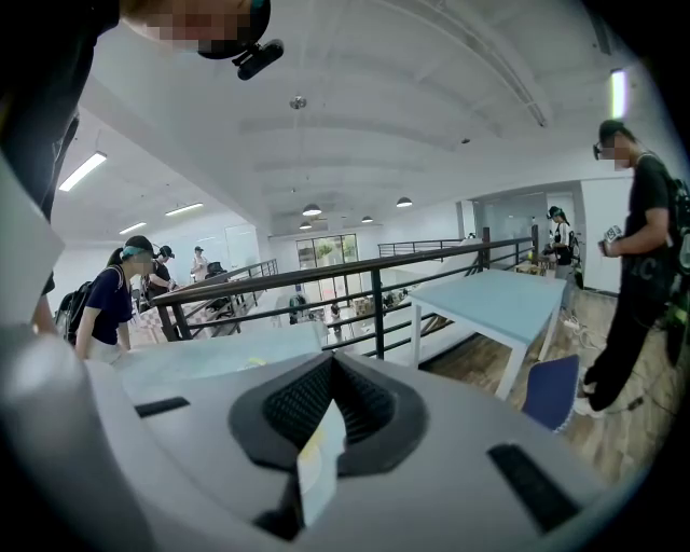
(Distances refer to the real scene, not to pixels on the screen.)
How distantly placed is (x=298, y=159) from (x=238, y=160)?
4.792 ft

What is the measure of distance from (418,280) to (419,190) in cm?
533.0

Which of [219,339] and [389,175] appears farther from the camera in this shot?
[389,175]

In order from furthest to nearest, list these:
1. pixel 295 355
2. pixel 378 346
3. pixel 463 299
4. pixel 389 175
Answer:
pixel 389 175
pixel 378 346
pixel 463 299
pixel 295 355

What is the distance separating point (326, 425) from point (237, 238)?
206.54 inches

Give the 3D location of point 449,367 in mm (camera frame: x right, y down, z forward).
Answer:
(993, 810, 1166)

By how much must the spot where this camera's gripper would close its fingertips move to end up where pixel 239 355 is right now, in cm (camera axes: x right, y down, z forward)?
(-39.9, 28.0, 47.8)

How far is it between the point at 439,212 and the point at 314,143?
4.45 meters

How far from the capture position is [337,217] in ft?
20.57

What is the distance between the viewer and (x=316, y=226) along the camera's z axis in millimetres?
6276

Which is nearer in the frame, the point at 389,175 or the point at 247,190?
the point at 247,190

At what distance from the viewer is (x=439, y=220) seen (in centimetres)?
484.0

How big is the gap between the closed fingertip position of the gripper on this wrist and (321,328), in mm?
764

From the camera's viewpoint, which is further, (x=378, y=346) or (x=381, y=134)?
(x=381, y=134)

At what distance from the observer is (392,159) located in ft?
12.70

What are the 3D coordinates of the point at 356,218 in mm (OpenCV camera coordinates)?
(816, -2439, 6646)

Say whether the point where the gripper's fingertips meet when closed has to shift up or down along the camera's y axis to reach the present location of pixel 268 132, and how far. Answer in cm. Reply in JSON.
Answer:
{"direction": "up", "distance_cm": 271.5}

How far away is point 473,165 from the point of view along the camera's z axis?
3043 millimetres

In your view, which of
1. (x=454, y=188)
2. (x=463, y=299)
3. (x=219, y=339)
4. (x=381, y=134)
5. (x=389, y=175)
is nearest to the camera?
(x=219, y=339)

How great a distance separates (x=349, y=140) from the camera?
117.61 inches

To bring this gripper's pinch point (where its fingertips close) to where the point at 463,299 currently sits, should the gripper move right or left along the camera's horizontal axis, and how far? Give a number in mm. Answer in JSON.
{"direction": "right", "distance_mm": 784}

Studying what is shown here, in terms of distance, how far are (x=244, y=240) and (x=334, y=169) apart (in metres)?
3.37

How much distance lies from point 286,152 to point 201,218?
304.0 cm

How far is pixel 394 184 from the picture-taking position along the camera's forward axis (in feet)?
18.07

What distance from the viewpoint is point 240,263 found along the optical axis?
4487mm

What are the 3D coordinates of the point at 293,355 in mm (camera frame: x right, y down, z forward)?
(-166, 306, 581)

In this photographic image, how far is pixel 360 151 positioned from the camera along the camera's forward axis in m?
3.44
